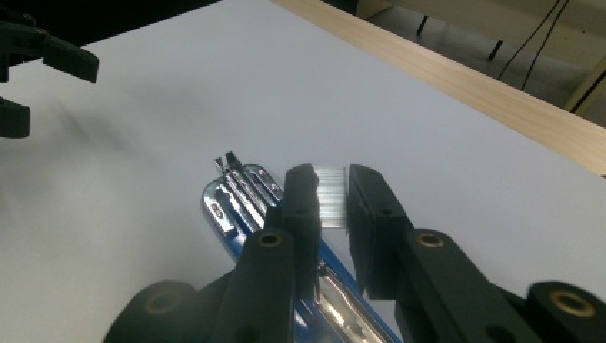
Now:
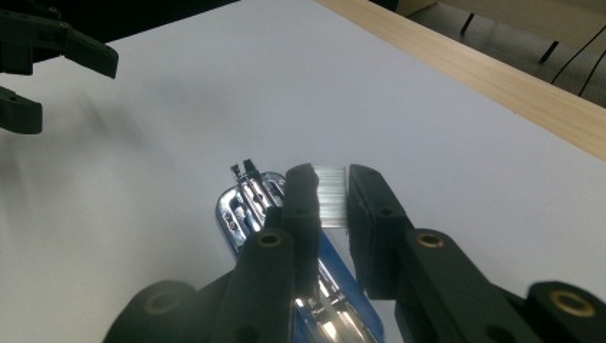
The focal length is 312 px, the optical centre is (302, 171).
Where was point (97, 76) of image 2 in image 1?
[69, 83]
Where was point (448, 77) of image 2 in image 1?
[404, 74]
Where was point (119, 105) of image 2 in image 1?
[95, 110]
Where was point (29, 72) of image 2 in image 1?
[4, 79]
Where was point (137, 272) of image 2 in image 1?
[133, 263]
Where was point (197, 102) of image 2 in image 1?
[175, 104]
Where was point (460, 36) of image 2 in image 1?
[417, 37]
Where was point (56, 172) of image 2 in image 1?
[38, 177]
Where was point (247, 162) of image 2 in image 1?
[229, 154]
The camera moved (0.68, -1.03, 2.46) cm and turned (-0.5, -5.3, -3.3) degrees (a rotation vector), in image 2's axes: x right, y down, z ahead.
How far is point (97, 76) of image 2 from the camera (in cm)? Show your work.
Same point in image 1: (69, 83)
Lens distortion: small
Without the rotation = (69, 83) rotated by (0.5, 5.3, 3.3) degrees = (116, 74)
Shift in x = 116 - 97 = 19 px
Pixels from centre = 116 - 302 = -186 px
Depth = (focal length · move right - pixels from centre · move ahead) / shift = (312 · 0.68 - (-186) · 2.46) / 19 = (212.16 - (-457.56)) / 19 = 669.72 / 19 = 35.2 cm
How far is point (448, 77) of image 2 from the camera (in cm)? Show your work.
Same point in image 1: (404, 74)
Lens distortion: small
Without the rotation = (404, 74) rotated by (0.5, 5.3, 3.3) degrees = (443, 75)
Shift in x = 443 - 448 = -5 px, too small to triangulate
Depth ≈ 31.7 cm
